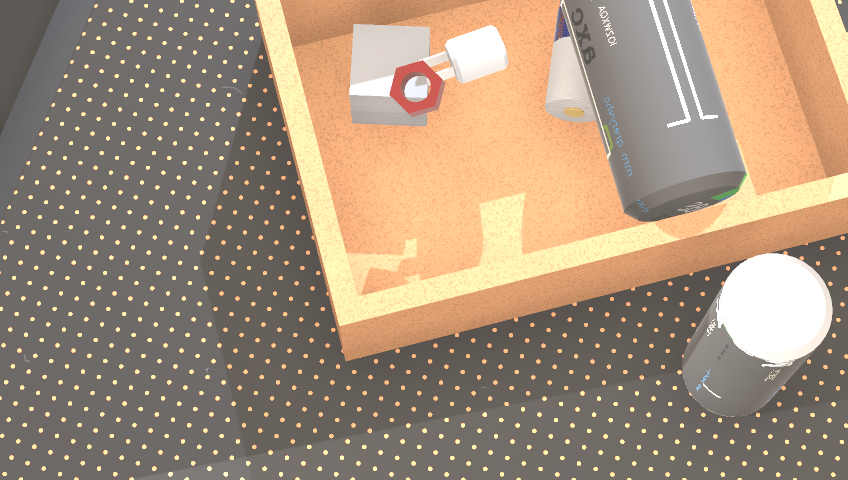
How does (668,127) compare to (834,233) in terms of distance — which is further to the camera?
(834,233)

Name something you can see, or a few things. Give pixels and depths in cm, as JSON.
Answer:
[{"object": "nut", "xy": [405, 77], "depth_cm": 92.2}, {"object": "plug", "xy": [471, 55], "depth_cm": 92.8}]

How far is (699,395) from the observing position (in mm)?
919

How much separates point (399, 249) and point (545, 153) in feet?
0.328

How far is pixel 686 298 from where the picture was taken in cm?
95.3

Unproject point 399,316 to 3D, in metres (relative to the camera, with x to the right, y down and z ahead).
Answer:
(-0.013, 0.039, 0.883)

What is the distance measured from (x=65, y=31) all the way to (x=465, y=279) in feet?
3.219

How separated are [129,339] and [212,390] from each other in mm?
55

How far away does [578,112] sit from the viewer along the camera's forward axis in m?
0.963

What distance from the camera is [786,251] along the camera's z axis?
0.961 metres

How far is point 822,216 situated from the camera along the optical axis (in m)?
0.916

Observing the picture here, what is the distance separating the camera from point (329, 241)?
884 mm

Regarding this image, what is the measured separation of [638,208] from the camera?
900 mm

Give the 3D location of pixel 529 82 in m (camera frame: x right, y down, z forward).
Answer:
(0.060, -0.090, 0.989)

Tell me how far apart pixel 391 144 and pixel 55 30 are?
86.6 centimetres

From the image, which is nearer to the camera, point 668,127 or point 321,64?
point 668,127

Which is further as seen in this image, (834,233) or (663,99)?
(834,233)

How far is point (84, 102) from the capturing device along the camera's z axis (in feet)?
3.241
